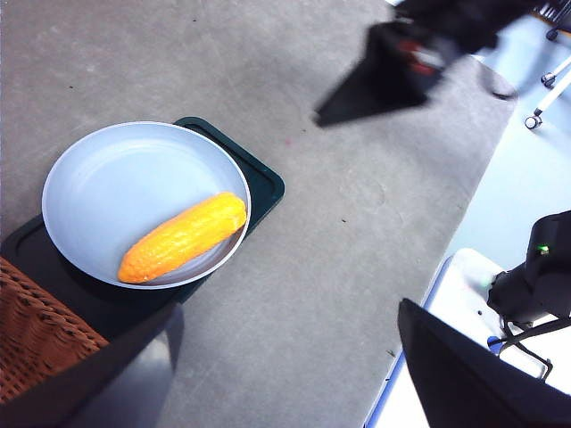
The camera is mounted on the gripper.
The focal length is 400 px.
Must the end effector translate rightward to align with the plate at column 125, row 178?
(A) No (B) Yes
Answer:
A
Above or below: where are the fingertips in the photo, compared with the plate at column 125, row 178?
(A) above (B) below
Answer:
B
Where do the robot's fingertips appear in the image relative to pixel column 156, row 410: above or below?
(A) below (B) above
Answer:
B
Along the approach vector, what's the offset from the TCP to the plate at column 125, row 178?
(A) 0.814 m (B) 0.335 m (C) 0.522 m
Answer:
B
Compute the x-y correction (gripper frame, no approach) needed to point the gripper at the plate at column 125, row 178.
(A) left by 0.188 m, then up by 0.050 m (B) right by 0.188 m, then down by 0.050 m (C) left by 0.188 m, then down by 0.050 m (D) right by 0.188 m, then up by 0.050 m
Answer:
C
